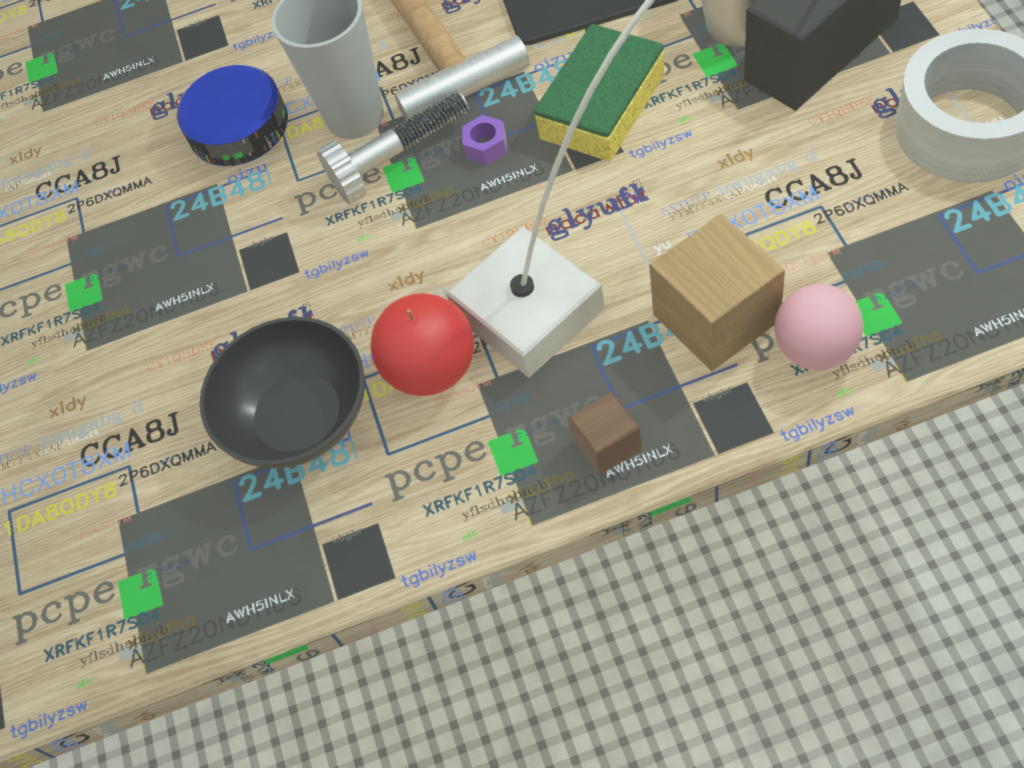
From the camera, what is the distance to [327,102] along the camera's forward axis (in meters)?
0.934

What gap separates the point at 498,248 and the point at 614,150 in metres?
0.136

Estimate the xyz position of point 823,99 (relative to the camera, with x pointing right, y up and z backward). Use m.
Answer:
(0.240, 0.219, -0.924)

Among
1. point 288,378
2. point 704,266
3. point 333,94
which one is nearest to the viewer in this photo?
point 704,266

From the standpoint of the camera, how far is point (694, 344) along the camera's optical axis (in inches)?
32.11

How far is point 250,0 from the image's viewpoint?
42.38 inches

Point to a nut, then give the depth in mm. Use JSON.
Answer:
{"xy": [483, 131], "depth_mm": 949}

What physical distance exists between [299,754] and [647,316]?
2.754ft

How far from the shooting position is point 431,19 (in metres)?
0.995

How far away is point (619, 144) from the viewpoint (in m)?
0.925

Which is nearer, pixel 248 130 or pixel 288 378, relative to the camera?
pixel 288 378

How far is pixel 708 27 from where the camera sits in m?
0.969

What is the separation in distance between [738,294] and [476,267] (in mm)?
190

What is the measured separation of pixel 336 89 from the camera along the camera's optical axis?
3.013 ft

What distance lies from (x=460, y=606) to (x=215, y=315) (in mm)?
695

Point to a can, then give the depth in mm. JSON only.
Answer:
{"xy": [232, 115], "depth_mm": 959}

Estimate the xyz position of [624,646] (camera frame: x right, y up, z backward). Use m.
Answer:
(0.135, -0.315, -1.442)

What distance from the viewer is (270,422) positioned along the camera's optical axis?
847 millimetres

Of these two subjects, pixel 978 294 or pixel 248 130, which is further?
pixel 248 130
